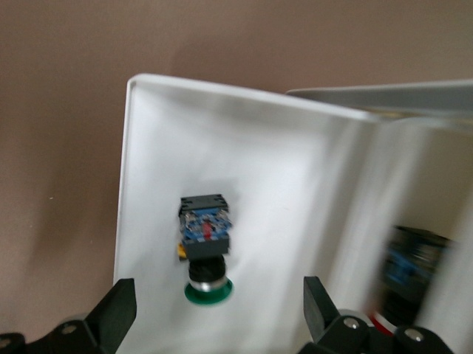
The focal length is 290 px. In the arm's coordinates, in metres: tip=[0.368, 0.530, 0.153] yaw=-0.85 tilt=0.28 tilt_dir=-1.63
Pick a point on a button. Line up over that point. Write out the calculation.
Button: at (205, 247)
Spot straight below the gripper: (203, 217)
Error right in the picture ≈ -0.001 m
Error up in the picture ≈ -0.023 m
Picture right, in the arm's axes = (cos(yaw), sin(yaw)) = (cos(-0.85), sin(-0.85)) = (0.660, -0.751)
Picture up, in the arm's axes = (-sin(yaw), cos(yaw)) = (0.751, 0.660)
Move = error right × picture right + error up × picture up = -0.001 × (0.660, -0.751) + (-0.023) × (0.751, 0.660) = (-0.018, -0.014) m
Goal = tip + move = (0.368, 0.530) + (-0.018, -0.014) = (0.350, 0.516) m
Distance to move = √((-0.018)² + (-0.014)²) = 0.023 m
Lined up before the move (within 0.02 m)? 0.023 ≥ 0.02, so no
